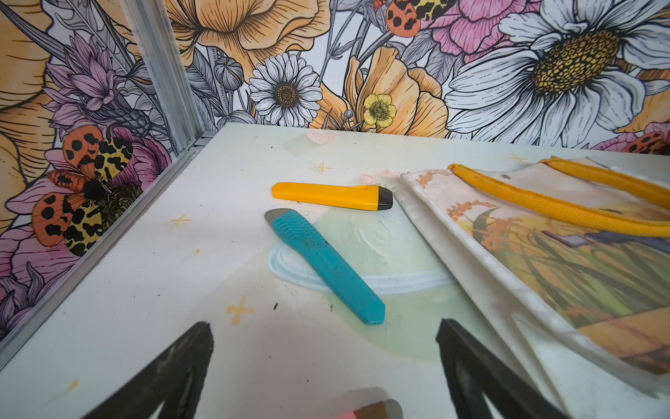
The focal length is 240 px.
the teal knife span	15 centimetres
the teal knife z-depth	23 centimetres
